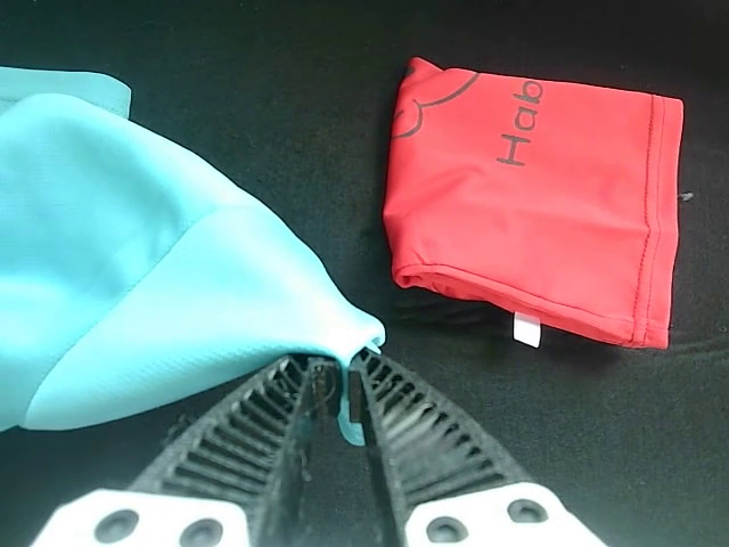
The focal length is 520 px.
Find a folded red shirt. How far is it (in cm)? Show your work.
Position in the image: (535, 205)
Edges: (387, 182), (678, 226)
Apparent size = sqrt((678 - 387)**2 + (226 - 182)**2) = 294 px
True size ~ 15.5 cm
Distance from the camera = focal length * true size / apparent size = 520 * 15.5 / 294 = 27.4 cm
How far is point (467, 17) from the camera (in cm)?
32.5
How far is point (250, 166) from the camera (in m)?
0.27
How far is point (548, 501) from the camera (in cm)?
7.7
